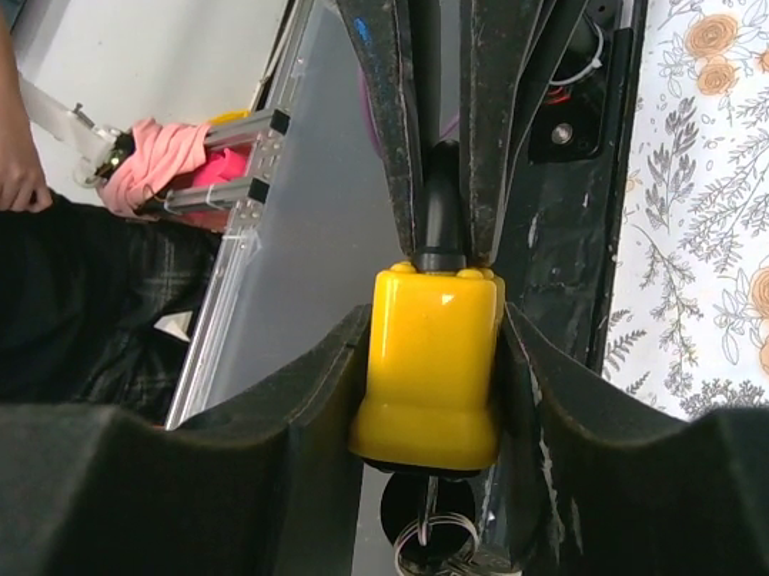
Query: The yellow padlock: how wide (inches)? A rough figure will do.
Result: Just about 1 inch.
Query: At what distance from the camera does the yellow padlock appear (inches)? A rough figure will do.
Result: Somewhere near 4 inches.
